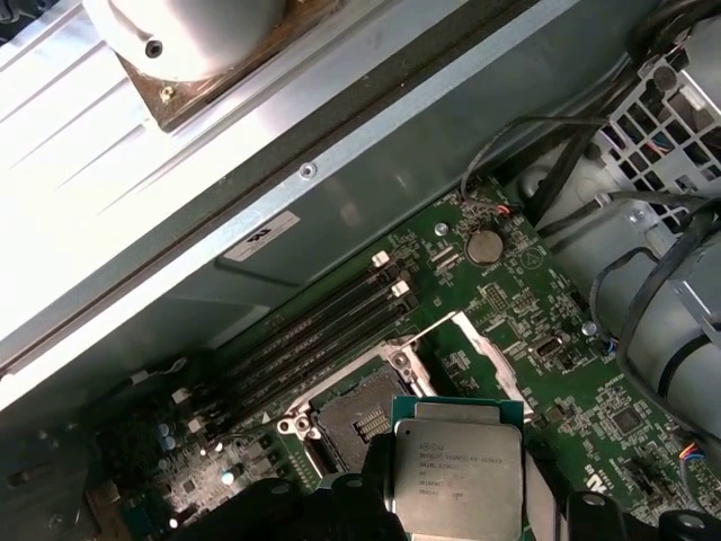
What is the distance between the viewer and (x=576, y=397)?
0.247 m

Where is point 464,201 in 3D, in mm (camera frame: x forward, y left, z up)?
(266, -64, 46)

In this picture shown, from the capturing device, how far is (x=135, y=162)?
0.328m

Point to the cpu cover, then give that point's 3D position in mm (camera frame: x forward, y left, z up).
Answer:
(487, 353), at (255, -74, -43)

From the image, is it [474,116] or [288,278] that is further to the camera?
[288,278]

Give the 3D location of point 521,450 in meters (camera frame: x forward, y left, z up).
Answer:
(0.149, -0.055, -0.058)

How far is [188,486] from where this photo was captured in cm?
27.8

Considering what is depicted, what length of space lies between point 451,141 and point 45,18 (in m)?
0.356

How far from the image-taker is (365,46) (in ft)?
0.995

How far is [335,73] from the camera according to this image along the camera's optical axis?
0.306 metres

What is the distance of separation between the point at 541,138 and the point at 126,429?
1.057ft

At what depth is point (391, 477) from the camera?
147 millimetres

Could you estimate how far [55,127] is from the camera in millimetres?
343

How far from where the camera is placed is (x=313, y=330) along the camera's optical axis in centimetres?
27.4

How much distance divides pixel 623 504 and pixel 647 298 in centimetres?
12.6

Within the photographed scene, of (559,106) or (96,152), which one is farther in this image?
(96,152)

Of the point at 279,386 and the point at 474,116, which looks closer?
the point at 474,116

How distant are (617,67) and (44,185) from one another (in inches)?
15.74
